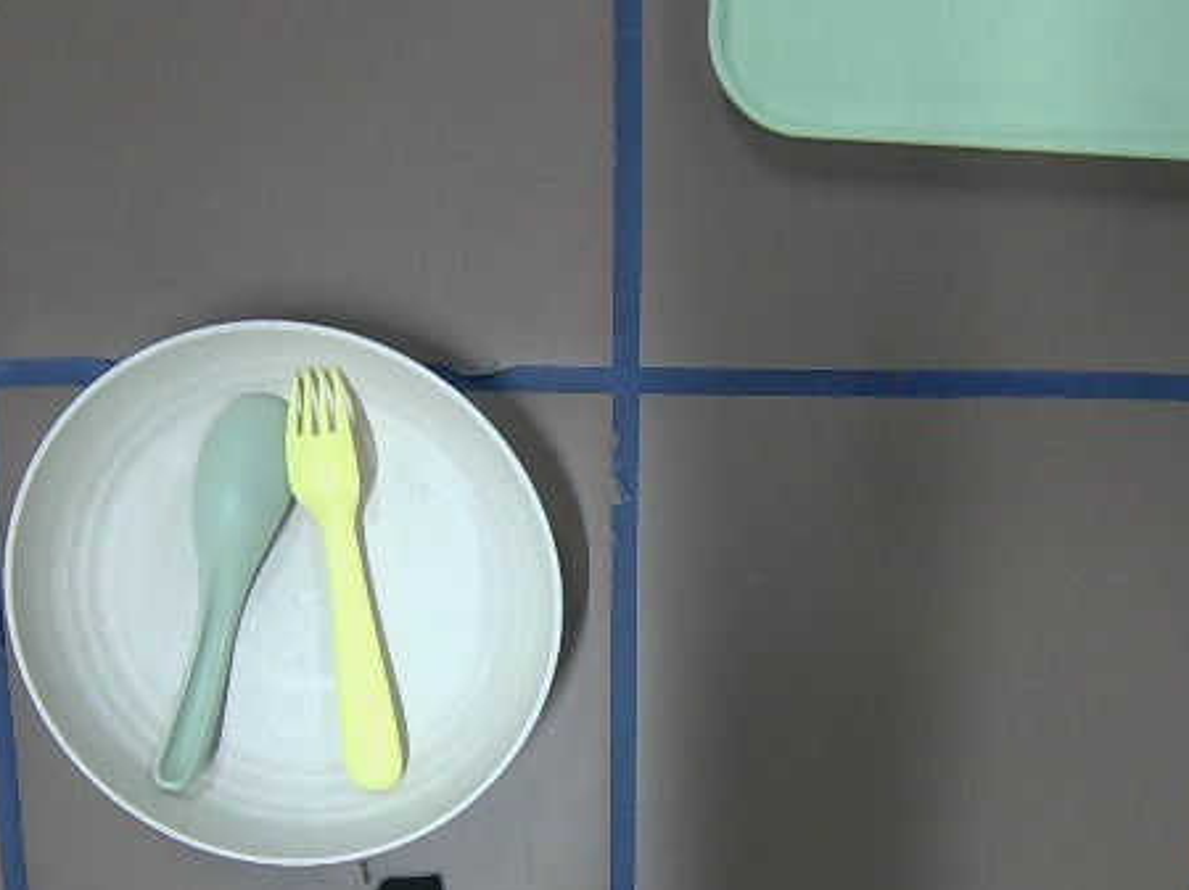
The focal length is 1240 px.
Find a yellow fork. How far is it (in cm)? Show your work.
Location: (321, 410)
Endpoints: (310, 368), (371, 789)
Apparent span = √((371 - 310)² + (789 - 368)²) = 425 px
Physical span ≈ 15.8 cm
Depth = focal length × physical span / apparent span = 1240 × 15.8 / 425 = 46.1 cm
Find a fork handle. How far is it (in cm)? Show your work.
Location: (373, 753)
Endpoints: (348, 527), (377, 792)
Apparent span = √((377 - 348)² + (792 - 527)²) = 267 px
Physical span ≈ 10.1 cm
Depth = focal length × physical span / apparent span = 1240 × 10.1 / 267 = 46.9 cm
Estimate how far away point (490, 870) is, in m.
0.493
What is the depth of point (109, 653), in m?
0.463
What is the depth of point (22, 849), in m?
0.486
